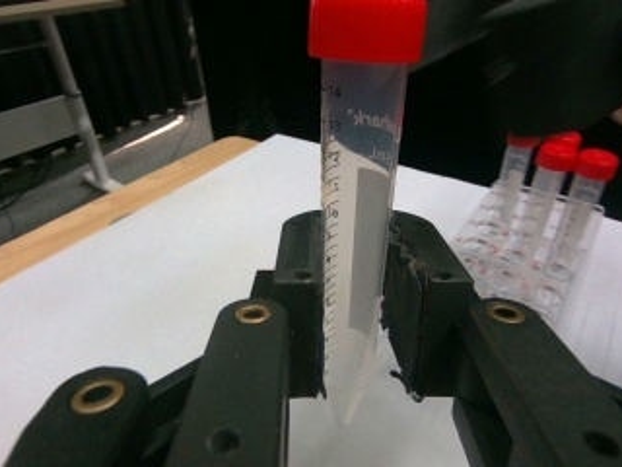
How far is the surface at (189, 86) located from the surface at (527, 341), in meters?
2.714 m
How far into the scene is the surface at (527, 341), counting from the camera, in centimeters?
6.5 cm
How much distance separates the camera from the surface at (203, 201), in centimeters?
47.4 cm
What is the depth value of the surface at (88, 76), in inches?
79.6 in
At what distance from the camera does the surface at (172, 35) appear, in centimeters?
230.4 cm
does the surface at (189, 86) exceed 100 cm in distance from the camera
yes
